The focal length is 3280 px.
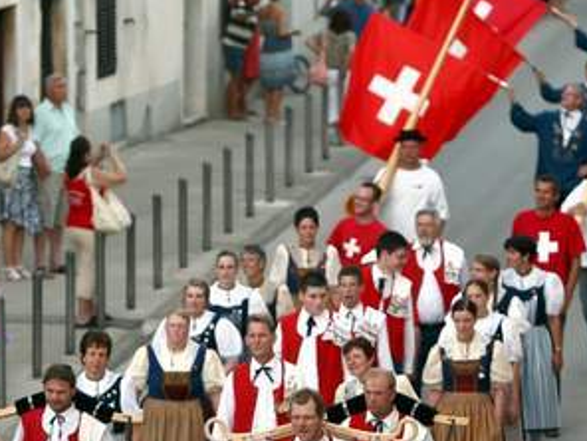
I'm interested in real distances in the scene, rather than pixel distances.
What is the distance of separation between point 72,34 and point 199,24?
15.8 ft

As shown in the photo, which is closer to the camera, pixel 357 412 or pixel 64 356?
pixel 357 412

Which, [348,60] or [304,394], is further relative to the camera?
[348,60]

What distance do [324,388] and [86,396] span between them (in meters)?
2.67

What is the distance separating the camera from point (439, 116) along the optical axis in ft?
85.4

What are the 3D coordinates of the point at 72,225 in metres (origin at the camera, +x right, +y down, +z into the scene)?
(-1.78, 0.04, 26.31)

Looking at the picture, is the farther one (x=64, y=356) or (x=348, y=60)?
(x=348, y=60)

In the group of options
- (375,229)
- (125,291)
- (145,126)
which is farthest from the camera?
(145,126)

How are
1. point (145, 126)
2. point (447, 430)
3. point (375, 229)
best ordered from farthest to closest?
point (145, 126) → point (375, 229) → point (447, 430)

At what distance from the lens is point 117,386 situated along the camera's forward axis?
1755 centimetres

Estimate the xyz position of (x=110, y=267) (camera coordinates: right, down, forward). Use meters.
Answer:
(-1.65, 0.42, 29.39)

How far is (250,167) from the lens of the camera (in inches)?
1303

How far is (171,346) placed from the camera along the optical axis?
18.4 metres

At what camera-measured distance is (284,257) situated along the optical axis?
21526mm

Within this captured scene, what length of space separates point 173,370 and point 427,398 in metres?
2.32

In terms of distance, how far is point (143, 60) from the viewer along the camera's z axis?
38849 mm

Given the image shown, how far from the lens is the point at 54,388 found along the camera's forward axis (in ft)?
53.0

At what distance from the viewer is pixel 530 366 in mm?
21007

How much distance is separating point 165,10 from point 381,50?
14.1 metres

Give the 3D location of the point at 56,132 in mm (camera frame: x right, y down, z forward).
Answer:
(-2152, -802, 29735)

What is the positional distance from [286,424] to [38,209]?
38.5ft

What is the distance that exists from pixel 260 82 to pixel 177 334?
69.5 feet

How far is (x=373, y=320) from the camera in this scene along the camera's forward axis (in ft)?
64.7
